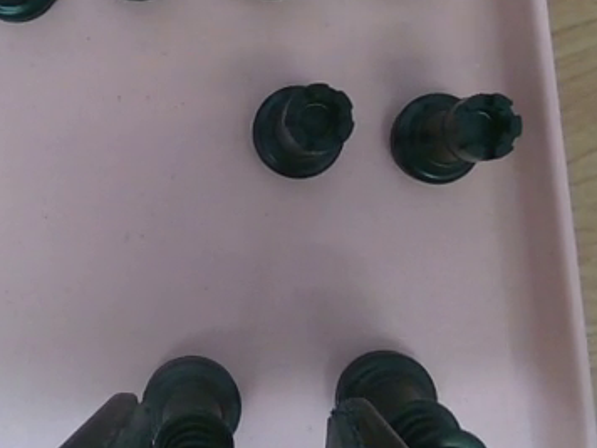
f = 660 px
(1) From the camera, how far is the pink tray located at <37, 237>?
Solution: Roughly 123mm.
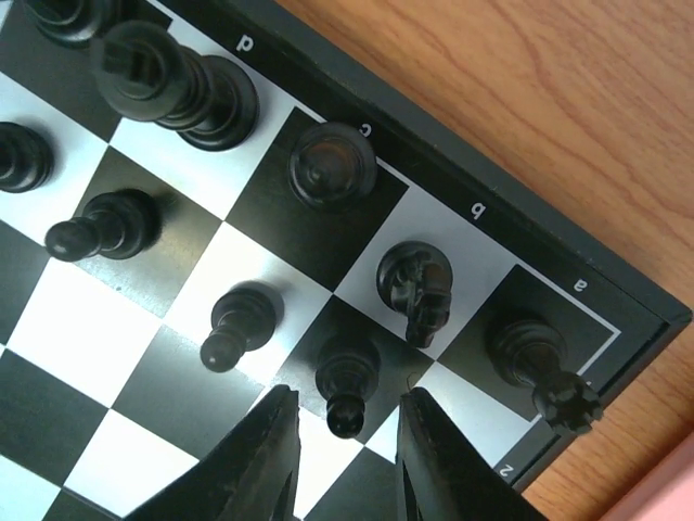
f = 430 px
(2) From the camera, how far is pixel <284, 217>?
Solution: Roughly 100mm.
